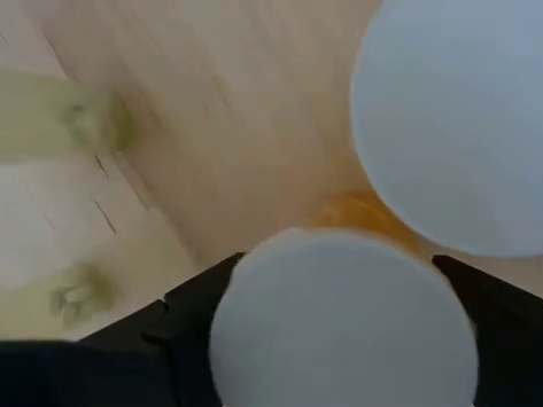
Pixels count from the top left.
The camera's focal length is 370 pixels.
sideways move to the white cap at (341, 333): 0.5 cm to the left
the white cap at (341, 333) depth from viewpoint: 6.5 cm
